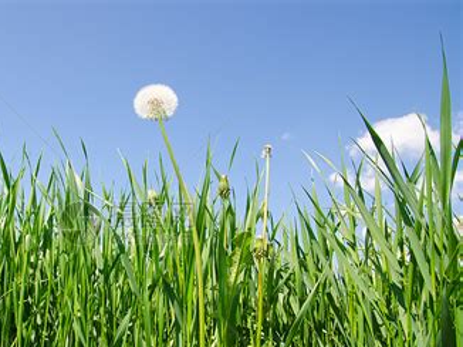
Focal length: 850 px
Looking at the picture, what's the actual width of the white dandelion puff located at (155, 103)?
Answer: 1.7 in
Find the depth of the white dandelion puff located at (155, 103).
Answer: 34.3 in
